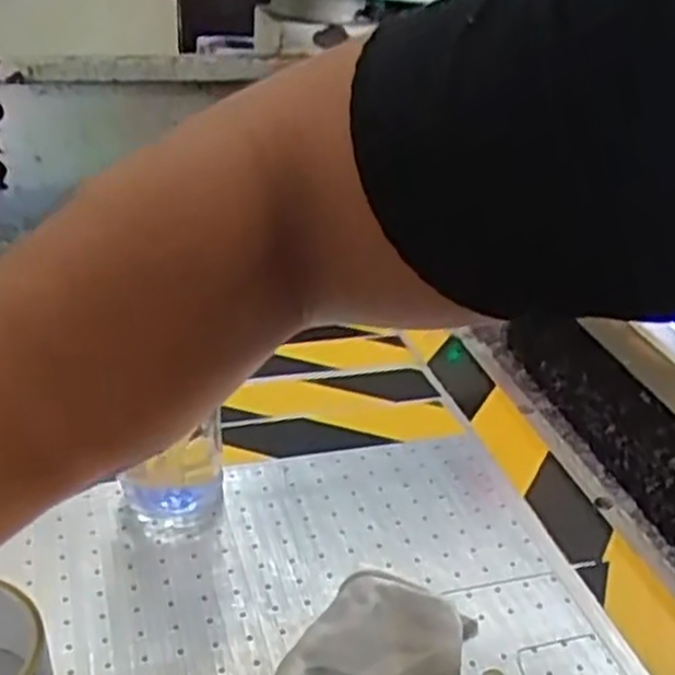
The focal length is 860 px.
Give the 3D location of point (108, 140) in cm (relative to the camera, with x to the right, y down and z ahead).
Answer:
(-21.5, -18.2, 84.0)

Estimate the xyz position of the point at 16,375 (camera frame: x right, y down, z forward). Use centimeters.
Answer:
(-9.8, 1.2, 26.6)

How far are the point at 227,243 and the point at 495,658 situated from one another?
0.232 metres

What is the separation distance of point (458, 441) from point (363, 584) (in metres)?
0.160

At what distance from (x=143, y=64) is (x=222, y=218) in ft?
1.762

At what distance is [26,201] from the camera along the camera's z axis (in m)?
0.842

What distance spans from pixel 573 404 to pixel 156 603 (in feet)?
1.180

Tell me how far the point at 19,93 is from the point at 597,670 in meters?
0.666

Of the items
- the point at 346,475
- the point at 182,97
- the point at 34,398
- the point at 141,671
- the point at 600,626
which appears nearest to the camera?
the point at 34,398

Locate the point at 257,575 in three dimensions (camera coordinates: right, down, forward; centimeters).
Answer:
(-4.1, 12.0, 42.5)

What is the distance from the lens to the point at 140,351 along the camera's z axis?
0.921 ft

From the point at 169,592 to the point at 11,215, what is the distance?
0.545 metres

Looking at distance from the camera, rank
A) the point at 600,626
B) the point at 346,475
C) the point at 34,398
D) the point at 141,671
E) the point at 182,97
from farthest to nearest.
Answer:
the point at 182,97
the point at 346,475
the point at 600,626
the point at 141,671
the point at 34,398

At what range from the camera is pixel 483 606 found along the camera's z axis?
0.414 meters

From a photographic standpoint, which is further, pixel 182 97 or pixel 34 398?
pixel 182 97

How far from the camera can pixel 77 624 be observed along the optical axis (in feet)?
1.285

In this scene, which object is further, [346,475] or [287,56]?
[287,56]

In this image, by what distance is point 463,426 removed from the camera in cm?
54.4

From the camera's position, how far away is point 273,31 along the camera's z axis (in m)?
0.831

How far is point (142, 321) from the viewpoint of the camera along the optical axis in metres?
0.280

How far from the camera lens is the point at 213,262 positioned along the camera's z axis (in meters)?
0.288

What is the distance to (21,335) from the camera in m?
0.269

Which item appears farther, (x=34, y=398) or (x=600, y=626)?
(x=600, y=626)
